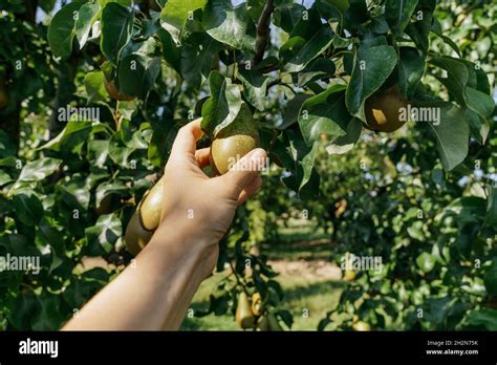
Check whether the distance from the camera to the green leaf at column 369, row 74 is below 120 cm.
yes
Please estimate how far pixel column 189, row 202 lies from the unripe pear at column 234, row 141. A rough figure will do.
9 cm
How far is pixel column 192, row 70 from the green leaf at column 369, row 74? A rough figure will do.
21 cm
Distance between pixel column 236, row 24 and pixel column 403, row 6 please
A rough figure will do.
17 cm
